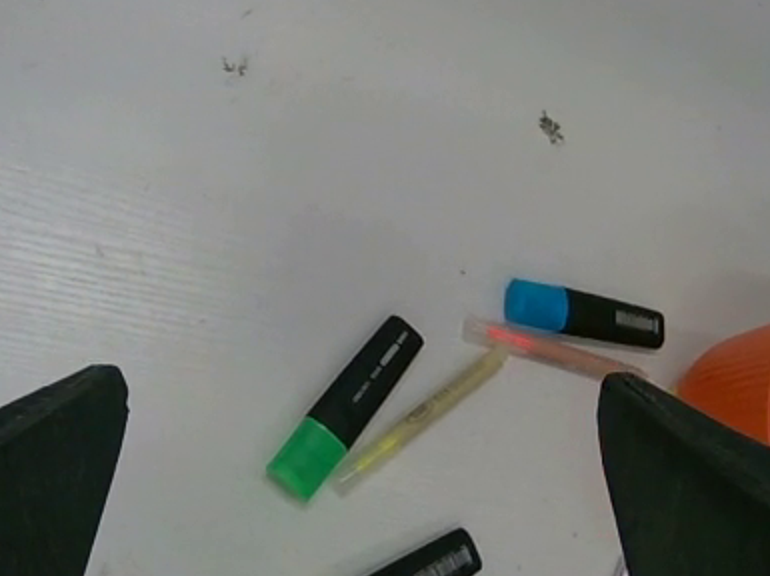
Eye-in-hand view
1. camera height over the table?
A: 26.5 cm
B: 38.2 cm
B: 38.2 cm
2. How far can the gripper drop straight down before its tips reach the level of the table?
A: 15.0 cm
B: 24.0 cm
B: 24.0 cm
